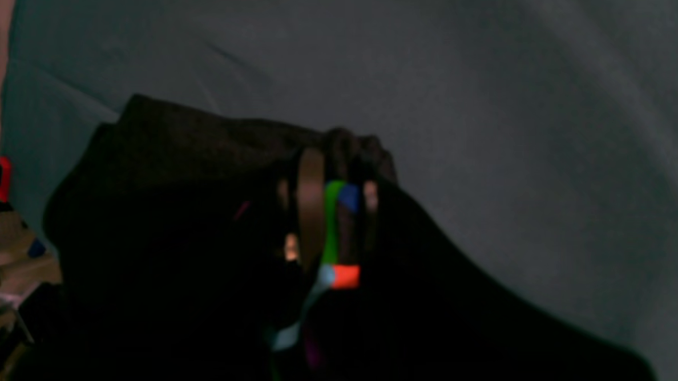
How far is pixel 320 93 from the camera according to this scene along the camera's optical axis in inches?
5.80

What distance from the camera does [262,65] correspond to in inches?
6.51

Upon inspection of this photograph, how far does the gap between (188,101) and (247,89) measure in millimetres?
54

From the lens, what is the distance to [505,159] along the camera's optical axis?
0.109m

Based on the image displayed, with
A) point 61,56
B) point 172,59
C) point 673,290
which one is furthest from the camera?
point 61,56

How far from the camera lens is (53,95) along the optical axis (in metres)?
0.306

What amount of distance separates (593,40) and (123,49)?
0.286 metres

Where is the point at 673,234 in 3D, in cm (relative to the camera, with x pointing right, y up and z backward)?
(9.3, -1.2, -8.7)

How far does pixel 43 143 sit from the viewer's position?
1.078 ft

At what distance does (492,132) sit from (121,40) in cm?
27.0

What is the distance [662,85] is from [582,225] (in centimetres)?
4.4

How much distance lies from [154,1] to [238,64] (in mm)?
99

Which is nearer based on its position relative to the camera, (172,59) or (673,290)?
(673,290)

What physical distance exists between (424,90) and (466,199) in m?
0.045

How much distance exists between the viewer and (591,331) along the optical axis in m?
0.099

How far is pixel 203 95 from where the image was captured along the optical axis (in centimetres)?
19.1

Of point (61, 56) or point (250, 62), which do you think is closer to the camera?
point (250, 62)

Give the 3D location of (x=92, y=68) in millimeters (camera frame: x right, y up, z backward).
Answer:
(-210, 104, -261)

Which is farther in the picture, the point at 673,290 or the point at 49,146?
the point at 49,146

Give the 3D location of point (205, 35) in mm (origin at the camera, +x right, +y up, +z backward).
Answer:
(-80, 94, -187)

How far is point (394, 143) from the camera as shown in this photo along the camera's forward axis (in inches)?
5.10

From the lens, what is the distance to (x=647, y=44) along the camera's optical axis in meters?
0.087

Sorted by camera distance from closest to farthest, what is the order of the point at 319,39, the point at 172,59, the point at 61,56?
the point at 319,39 → the point at 172,59 → the point at 61,56
